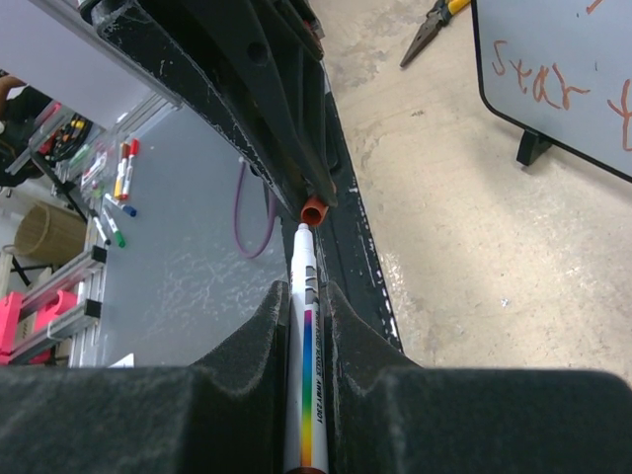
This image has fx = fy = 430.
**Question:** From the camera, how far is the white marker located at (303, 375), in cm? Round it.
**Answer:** 11 cm.

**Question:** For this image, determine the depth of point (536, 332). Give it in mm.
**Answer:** 331 mm.

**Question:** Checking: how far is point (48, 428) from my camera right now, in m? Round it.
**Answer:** 0.03 m.

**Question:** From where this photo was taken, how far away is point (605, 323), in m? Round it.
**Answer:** 0.31 m.

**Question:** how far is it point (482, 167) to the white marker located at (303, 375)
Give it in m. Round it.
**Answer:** 0.36 m.

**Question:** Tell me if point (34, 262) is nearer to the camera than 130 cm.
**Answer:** No.

